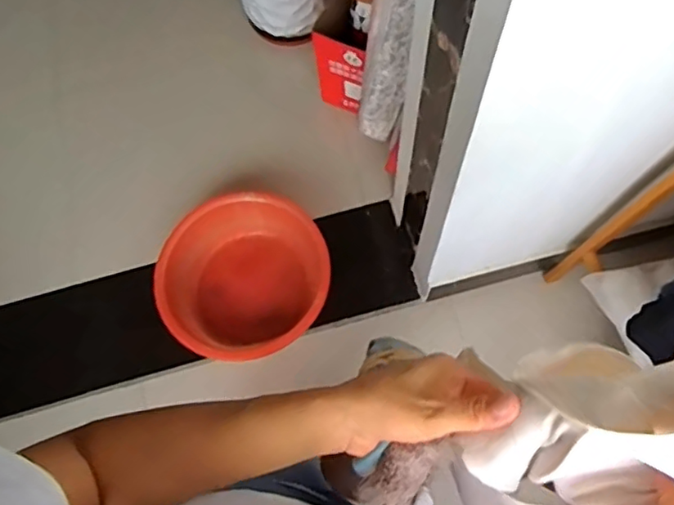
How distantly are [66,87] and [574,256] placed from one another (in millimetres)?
1642

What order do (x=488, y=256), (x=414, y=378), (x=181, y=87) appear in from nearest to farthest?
(x=414, y=378) < (x=488, y=256) < (x=181, y=87)

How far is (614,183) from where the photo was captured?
46.07 inches

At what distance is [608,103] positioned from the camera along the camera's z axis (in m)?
0.861

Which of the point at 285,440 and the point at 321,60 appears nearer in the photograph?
the point at 285,440

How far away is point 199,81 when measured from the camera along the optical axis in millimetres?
1948

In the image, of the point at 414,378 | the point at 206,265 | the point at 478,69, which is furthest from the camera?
the point at 206,265

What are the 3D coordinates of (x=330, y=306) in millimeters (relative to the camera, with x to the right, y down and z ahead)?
(-18, 138, 1529)

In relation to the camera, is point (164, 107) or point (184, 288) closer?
point (184, 288)

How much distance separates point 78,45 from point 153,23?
260 mm

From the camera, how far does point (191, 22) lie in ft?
5.937

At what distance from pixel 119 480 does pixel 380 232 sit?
49.11 inches

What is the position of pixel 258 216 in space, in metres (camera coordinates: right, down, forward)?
(-0.204, -0.092, 1.531)

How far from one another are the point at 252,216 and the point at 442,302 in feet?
1.817

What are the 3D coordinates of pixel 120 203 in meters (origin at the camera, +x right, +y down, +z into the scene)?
(-0.790, -0.178, 2.166)

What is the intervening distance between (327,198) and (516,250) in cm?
76.3

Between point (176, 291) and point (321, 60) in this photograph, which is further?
point (321, 60)

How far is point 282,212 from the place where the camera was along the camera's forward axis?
152.5 cm

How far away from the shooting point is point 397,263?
1.556 metres

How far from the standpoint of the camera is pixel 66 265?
2.386 metres

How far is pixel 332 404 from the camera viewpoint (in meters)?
0.382

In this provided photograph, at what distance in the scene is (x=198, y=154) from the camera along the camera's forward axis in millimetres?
2084

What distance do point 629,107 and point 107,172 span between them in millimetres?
1773
